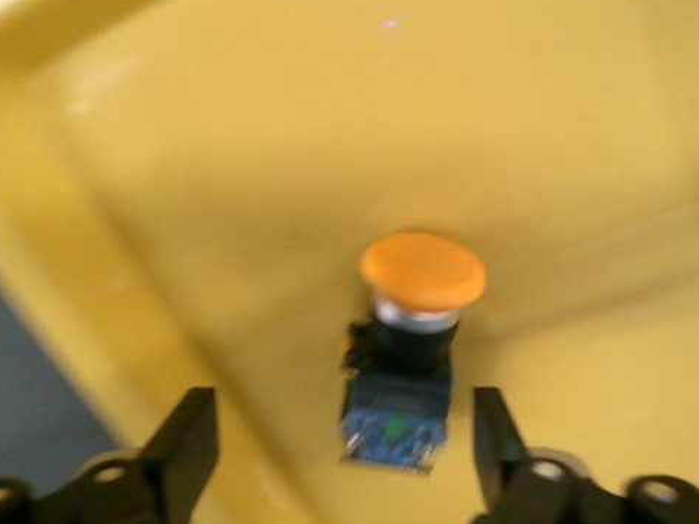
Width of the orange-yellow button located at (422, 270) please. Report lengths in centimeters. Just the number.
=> 3.7
